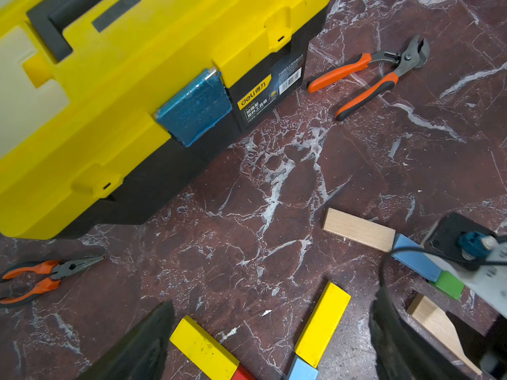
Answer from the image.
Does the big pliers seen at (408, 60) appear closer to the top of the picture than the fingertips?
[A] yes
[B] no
[A] yes

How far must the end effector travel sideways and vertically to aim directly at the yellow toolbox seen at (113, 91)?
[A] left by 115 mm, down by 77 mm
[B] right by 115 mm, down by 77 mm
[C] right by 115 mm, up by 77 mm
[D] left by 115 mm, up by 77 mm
[D] left by 115 mm, up by 77 mm

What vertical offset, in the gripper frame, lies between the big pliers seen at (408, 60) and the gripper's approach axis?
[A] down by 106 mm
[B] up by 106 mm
[B] up by 106 mm

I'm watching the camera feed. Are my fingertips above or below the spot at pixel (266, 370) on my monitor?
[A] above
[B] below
[A] above

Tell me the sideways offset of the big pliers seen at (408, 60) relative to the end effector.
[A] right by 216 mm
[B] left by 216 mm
[A] right by 216 mm

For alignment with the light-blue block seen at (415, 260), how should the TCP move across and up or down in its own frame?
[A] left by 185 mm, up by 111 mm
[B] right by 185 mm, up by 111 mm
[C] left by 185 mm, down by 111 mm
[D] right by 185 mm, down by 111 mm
[D] right by 185 mm, down by 111 mm

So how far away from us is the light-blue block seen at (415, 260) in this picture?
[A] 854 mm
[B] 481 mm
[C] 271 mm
[C] 271 mm

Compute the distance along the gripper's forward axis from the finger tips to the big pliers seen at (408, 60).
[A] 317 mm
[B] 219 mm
[A] 317 mm

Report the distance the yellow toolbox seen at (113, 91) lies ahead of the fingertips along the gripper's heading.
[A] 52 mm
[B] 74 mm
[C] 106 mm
[C] 106 mm

